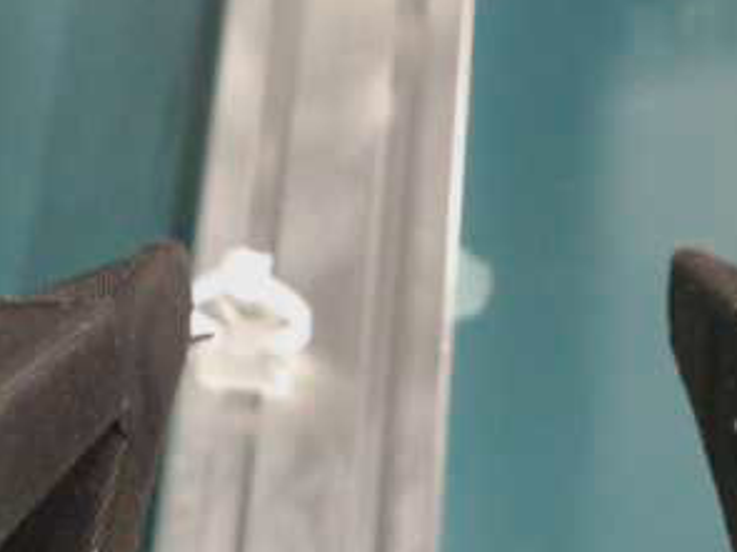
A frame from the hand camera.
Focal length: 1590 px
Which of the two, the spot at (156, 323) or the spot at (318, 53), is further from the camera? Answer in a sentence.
Of the spot at (156, 323) and the spot at (318, 53), the camera is farther from the spot at (318, 53).
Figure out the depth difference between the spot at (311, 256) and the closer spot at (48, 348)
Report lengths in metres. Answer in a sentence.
Along the viewing axis, the spot at (311, 256) lies beyond the spot at (48, 348) by 0.258 m.
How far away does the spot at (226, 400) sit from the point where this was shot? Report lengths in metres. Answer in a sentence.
The spot at (226, 400) sits 0.359 m from the camera.
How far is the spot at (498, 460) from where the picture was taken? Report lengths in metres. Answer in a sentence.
The spot at (498, 460) appears at a camera distance of 0.371 m.
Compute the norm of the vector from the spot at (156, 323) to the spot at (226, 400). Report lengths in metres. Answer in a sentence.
Measured point to point, the spot at (156, 323) and the spot at (226, 400) are 0.217 m apart.
